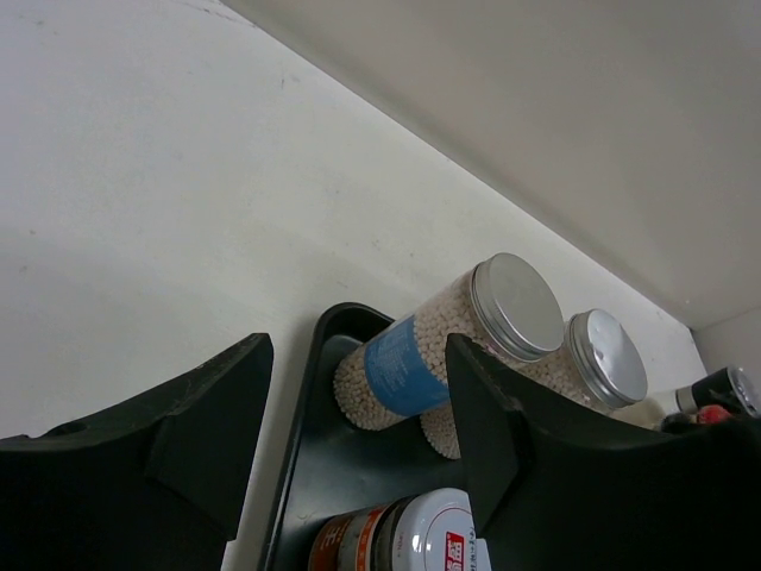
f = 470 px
fingertip-to-jar at (501, 303) distance: 100 millimetres
lens-to-tray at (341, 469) distance: 299 millimetres
the tray lateral offset from the fingertips: left 15 millimetres
